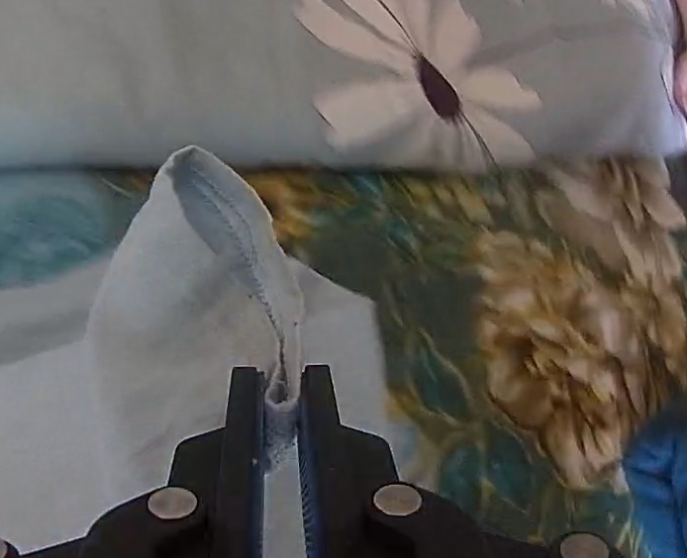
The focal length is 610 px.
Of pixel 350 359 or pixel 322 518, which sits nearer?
pixel 322 518

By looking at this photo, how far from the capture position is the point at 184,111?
30.3cm

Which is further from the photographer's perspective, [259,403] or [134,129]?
[134,129]

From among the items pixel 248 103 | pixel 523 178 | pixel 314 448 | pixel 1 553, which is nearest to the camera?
pixel 1 553

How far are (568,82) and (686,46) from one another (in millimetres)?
224

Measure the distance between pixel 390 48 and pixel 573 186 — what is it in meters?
0.21

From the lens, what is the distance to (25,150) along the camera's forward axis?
0.885ft

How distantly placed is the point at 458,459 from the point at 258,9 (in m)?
0.28

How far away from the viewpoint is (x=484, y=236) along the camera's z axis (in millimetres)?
411

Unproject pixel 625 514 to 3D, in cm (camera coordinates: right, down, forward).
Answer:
(20.3, 17.0, 37.7)

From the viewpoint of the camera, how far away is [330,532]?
0.08 meters

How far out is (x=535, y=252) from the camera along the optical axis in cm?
42.8

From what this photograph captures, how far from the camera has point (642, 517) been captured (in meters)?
0.38

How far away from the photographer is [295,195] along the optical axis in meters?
0.35

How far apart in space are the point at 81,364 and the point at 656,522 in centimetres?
38.6

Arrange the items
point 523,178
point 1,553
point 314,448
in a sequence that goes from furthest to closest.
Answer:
point 523,178 → point 314,448 → point 1,553

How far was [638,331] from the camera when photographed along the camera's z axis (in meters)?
0.45

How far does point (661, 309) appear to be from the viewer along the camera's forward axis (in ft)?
1.56

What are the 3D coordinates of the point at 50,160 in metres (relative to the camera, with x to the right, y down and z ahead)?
(-0.149, -0.059, 0.282)

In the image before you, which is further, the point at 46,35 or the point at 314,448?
the point at 46,35

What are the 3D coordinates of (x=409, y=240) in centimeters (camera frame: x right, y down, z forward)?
(4.1, -2.3, 37.7)

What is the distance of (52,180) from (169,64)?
0.09m

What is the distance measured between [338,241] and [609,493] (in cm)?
25.9
